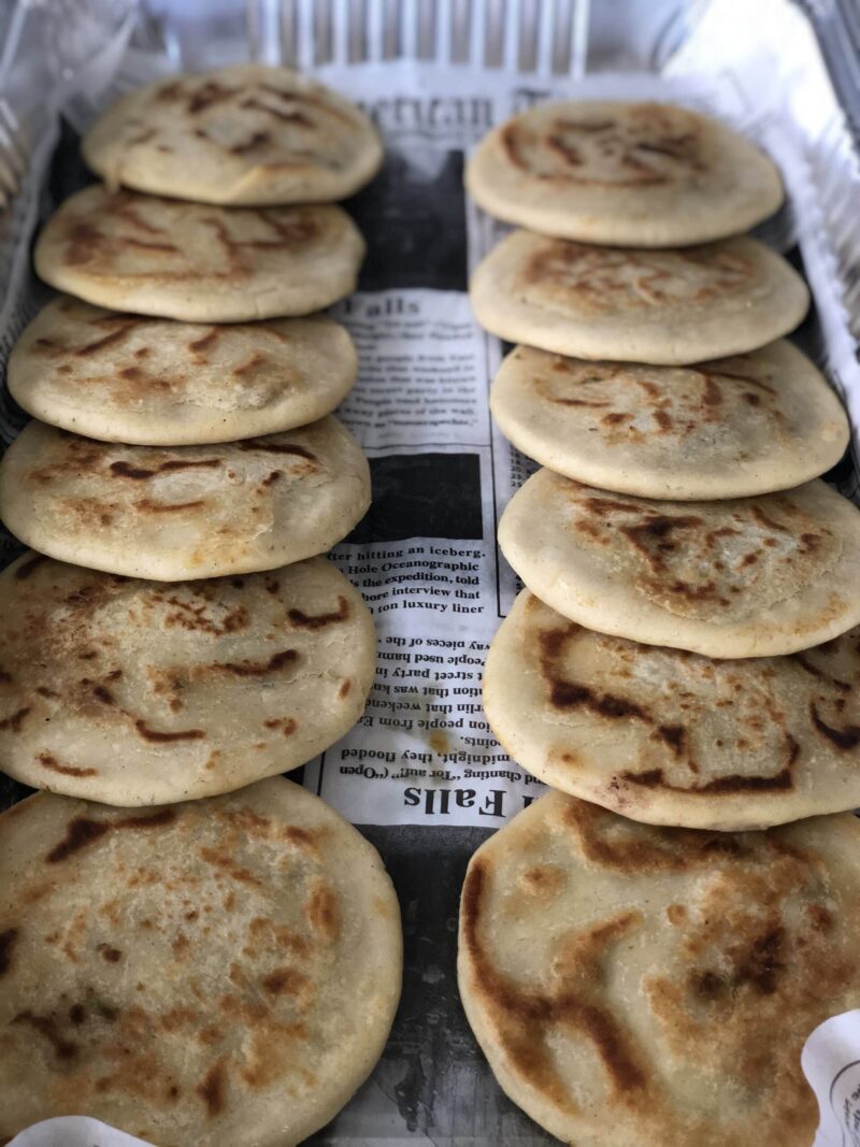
From the camera, how far is the round flatbread at pixel (672,423), in metres? Leave out the unit. Answer: 0.582
From this vantage point, how far off is pixel (840,663), in metres? Leave out the unit. Answer: 0.548
Taking depth into account, what's the distance between pixel (853,155) and the round flatbread at pixel (672,423), in metres? Leave out the unit. Answer: 0.179
